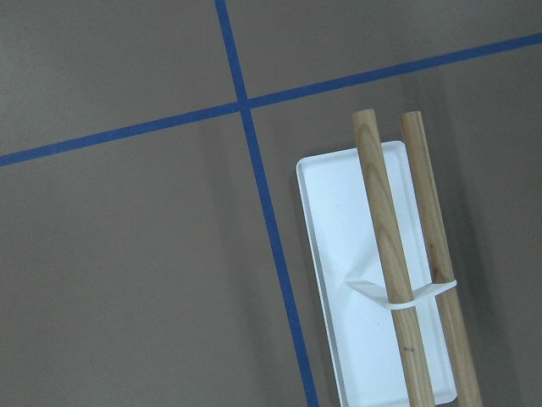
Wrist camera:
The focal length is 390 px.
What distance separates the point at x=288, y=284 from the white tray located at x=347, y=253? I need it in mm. Around 62 millimetres, point to point.
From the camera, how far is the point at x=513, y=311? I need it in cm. 36.6 centimetres or so.
